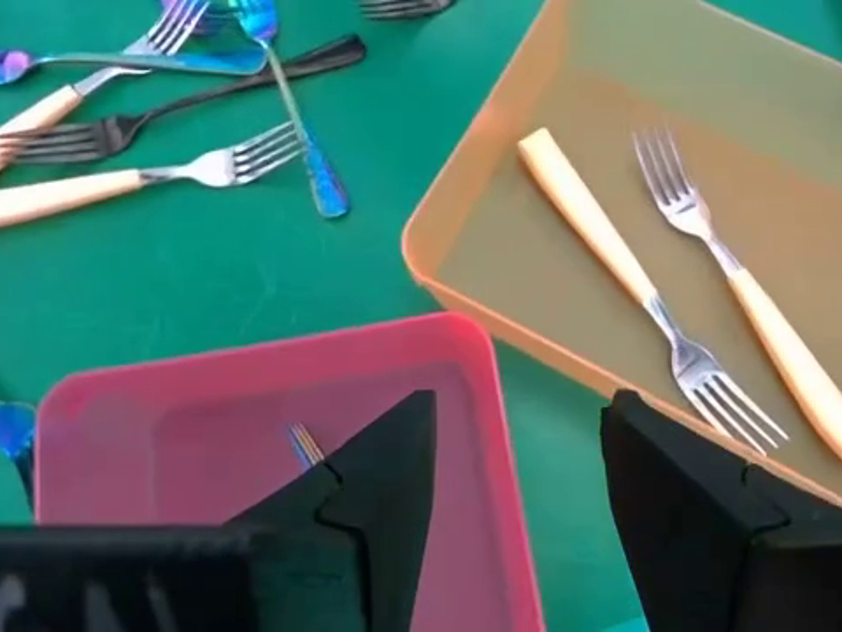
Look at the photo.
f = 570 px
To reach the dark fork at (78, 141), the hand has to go left.
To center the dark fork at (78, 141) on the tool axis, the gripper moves 9.2 in left and 1.5 in up.
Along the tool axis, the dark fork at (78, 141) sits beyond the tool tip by 9.6 in.
